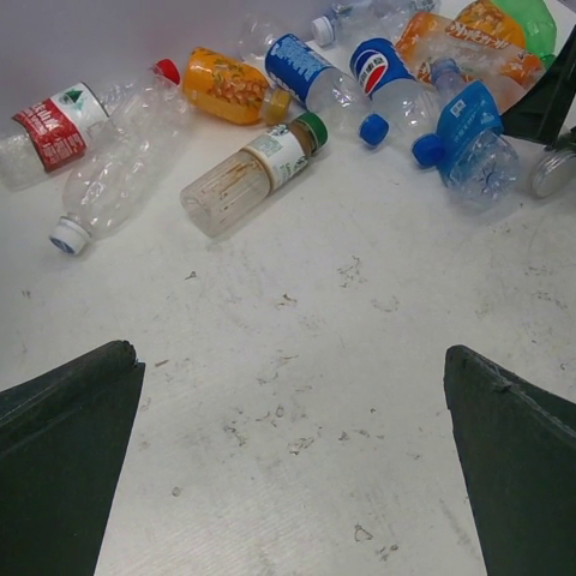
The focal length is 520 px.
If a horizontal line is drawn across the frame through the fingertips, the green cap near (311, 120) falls above it.
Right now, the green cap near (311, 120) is 443 mm from the gripper tips.
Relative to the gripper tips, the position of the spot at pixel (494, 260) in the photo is higher.
